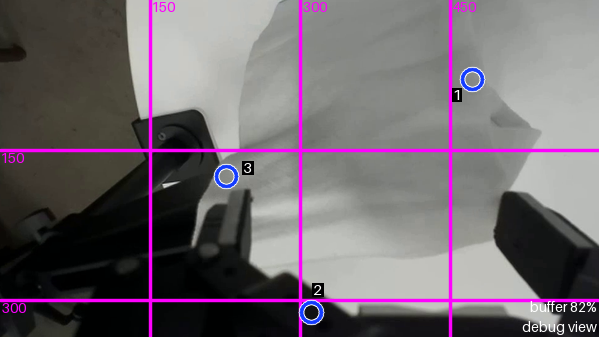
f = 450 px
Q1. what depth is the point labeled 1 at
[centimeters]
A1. 18.9 centimetres.

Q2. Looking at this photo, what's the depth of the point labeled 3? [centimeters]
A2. 24.0 centimetres.

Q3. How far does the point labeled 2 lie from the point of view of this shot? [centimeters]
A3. 8.9 centimetres.

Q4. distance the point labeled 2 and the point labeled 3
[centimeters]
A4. 15.8 centimetres.

